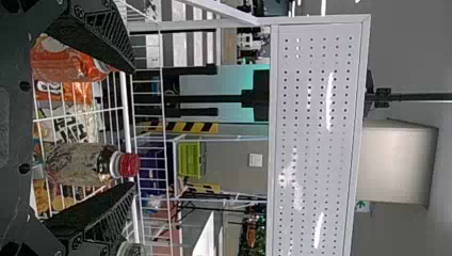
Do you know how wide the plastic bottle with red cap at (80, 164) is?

6.3 centimeters

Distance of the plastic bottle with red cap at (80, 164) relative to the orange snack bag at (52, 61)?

14.3 centimeters

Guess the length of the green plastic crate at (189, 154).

29.7 centimeters

